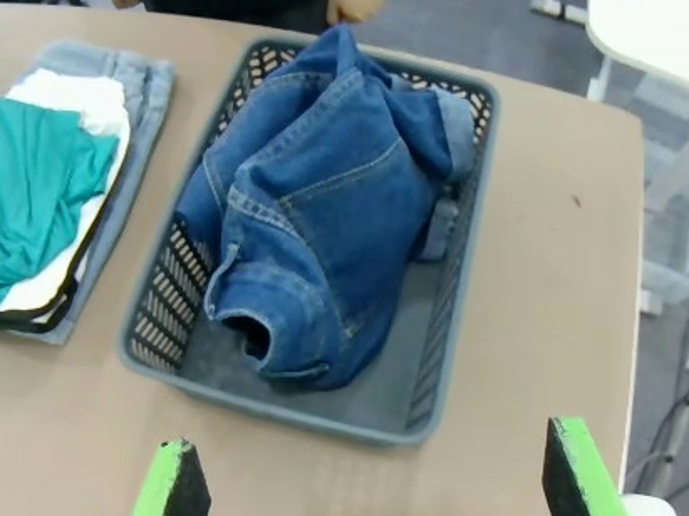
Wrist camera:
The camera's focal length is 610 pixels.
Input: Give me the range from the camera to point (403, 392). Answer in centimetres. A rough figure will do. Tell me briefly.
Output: Maybe 51cm.
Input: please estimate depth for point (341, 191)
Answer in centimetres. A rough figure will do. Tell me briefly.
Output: Around 43cm.
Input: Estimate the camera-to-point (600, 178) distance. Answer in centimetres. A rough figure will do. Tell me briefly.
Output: Roughly 60cm.
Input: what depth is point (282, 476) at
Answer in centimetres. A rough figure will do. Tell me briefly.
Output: The camera is 48cm from point (282, 476).
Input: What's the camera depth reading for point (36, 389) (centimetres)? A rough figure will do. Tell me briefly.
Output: The camera is 50cm from point (36, 389).
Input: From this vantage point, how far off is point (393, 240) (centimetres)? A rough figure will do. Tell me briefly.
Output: Close to 47cm.
